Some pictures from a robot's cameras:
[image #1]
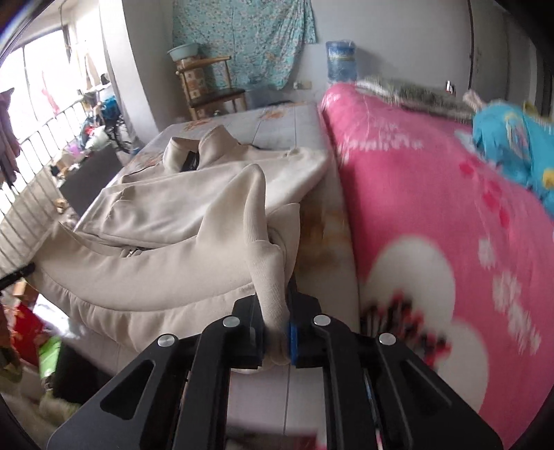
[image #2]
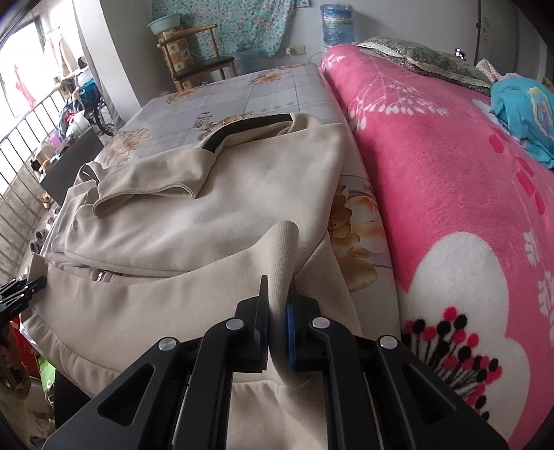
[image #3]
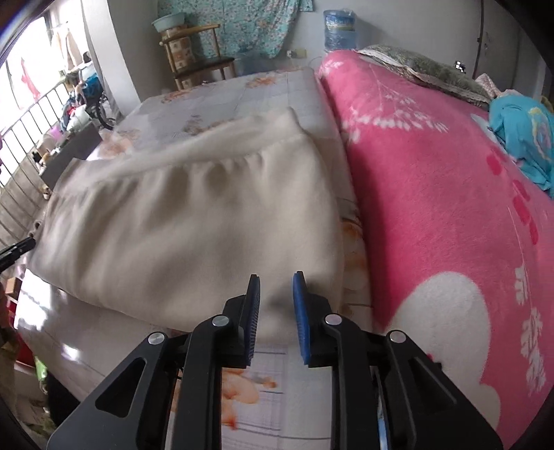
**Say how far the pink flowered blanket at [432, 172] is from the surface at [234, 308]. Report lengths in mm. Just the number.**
218

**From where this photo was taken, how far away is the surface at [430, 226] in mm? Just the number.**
139

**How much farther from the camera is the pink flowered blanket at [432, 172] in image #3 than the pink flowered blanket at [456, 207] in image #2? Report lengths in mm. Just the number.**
27

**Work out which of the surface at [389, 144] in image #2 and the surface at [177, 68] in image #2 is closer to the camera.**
surface at [389, 144] in image #2

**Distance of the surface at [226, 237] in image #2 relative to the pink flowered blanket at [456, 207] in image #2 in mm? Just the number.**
197

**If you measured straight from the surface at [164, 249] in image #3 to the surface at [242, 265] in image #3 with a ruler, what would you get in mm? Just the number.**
67

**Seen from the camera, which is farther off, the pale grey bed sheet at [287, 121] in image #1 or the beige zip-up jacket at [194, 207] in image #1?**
pale grey bed sheet

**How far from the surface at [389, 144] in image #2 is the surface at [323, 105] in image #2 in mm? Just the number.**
152

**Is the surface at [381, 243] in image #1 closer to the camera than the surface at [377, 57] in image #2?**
yes

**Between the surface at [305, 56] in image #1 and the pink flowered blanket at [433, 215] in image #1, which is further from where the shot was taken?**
surface at [305, 56] in image #1

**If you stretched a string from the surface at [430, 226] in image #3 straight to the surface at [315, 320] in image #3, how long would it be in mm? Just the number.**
131

